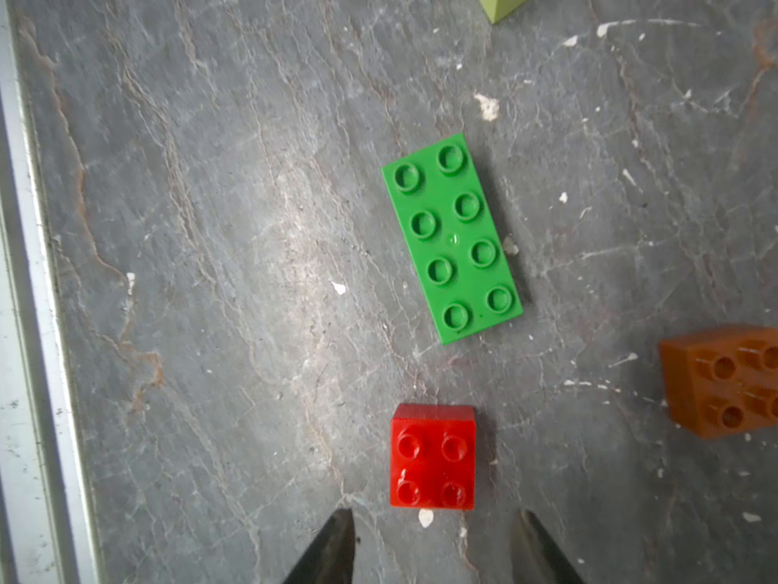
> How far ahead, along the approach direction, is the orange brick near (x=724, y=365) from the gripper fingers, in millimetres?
43
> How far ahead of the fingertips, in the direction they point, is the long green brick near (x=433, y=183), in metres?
0.072
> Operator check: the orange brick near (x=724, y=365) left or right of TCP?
right
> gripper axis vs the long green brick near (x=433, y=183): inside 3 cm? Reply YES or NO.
NO
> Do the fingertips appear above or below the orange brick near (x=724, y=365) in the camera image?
below
